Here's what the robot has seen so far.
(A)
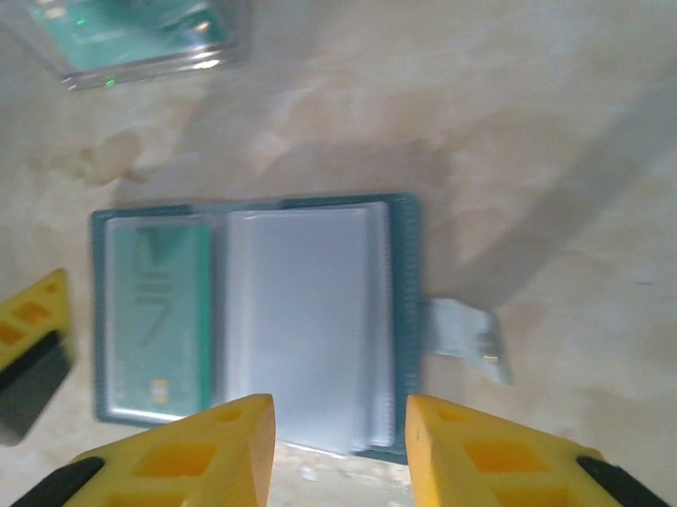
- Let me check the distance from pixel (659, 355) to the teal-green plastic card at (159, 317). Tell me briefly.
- That's roughly 19.7cm.
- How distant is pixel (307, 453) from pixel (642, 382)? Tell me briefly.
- 12.9cm or so.
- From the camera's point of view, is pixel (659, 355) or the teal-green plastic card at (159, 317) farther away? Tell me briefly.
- The teal-green plastic card at (159, 317) is deeper.
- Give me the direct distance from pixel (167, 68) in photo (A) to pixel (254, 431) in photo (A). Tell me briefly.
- 19.0cm or so.
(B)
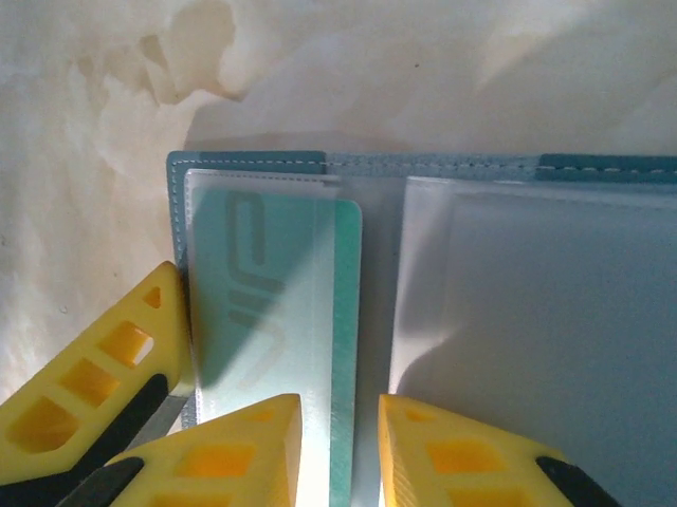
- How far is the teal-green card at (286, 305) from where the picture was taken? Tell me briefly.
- That's 10.1cm.
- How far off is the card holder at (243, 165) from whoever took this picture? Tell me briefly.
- 10.5cm from the camera.
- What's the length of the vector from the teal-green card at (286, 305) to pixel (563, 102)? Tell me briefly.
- My estimate is 7.1cm.
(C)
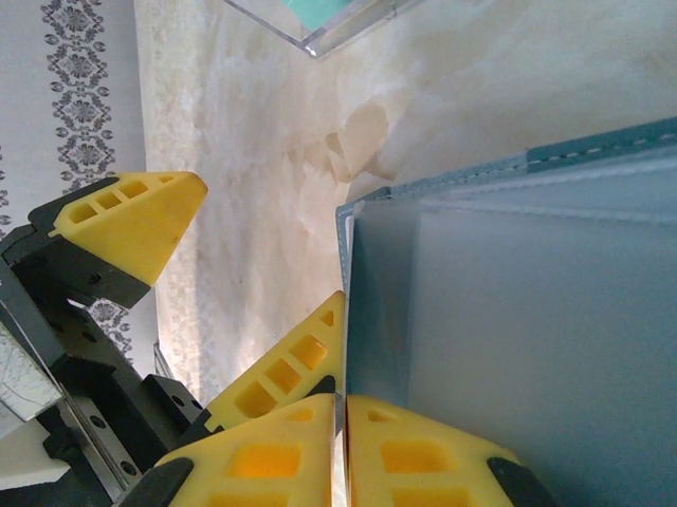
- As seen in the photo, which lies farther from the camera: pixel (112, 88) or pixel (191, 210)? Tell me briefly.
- Pixel (112, 88), I'd say.
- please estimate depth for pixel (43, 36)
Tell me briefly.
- The depth is 54.7cm.
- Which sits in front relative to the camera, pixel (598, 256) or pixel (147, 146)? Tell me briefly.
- Pixel (598, 256) is in front.
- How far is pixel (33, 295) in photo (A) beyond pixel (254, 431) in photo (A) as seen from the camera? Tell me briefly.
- Looks like 8.6cm.
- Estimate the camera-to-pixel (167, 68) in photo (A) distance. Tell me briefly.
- That's 20.1cm.
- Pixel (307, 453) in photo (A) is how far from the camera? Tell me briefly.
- Pixel (307, 453) in photo (A) sits about 17.6cm away.
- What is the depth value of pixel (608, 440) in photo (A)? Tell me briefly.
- Roughly 14.5cm.
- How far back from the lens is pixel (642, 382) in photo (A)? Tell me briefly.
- Depth: 14.3cm.
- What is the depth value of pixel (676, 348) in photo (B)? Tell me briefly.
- Somewhere near 6.5cm.
